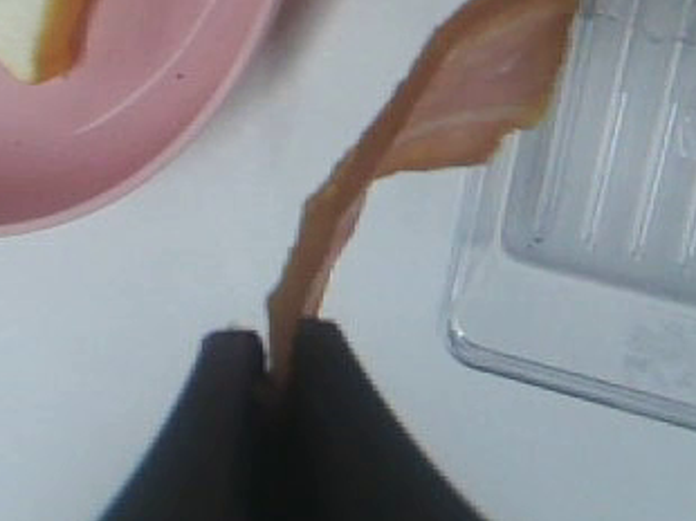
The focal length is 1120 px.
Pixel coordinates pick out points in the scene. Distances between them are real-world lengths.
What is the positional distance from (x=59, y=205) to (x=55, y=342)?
6.4 cm

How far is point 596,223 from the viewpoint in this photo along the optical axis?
0.919ft

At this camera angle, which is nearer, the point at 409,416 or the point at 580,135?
the point at 580,135

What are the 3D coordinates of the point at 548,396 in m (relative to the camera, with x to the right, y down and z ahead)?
(0.051, 0.034, 0.300)

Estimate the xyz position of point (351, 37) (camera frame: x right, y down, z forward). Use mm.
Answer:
(1, -56, 278)

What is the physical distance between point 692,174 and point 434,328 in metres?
0.08

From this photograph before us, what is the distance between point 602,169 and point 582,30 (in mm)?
34

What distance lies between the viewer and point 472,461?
0.31 metres

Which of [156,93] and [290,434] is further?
[156,93]

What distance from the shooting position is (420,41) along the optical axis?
0.901 feet

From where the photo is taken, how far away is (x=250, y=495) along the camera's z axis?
9.3 cm

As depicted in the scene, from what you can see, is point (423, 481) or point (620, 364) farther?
point (620, 364)

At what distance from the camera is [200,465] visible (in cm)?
9.0

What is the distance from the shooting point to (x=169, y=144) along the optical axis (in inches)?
10.46

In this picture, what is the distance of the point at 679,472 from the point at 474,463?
1.98 inches

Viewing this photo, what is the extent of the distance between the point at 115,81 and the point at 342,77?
0.198ft

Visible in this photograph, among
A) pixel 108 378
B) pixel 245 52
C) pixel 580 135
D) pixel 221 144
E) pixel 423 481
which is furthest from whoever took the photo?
pixel 108 378

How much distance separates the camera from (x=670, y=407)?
29.3cm

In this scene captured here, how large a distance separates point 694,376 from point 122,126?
155 mm

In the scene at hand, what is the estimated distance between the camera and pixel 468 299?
296mm

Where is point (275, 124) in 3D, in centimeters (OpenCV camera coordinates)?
(-1.9, -3.5, 29.1)

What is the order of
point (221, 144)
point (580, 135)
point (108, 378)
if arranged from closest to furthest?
point (580, 135) → point (221, 144) → point (108, 378)

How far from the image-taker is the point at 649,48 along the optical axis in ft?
0.86
